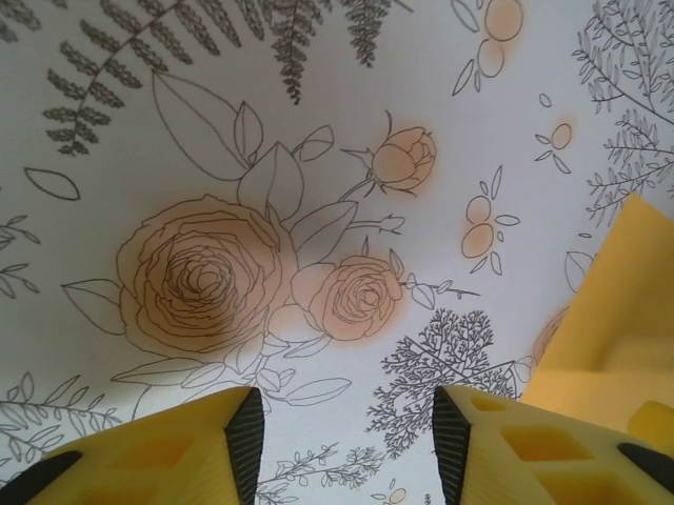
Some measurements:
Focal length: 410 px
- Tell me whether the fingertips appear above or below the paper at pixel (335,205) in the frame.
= Below
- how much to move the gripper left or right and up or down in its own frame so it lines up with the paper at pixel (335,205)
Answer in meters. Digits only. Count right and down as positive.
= (-0.003, -0.038)
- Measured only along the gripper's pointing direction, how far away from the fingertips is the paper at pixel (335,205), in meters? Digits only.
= 0.028
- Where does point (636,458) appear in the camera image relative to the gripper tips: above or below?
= Below
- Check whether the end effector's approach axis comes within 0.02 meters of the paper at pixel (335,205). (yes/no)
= No
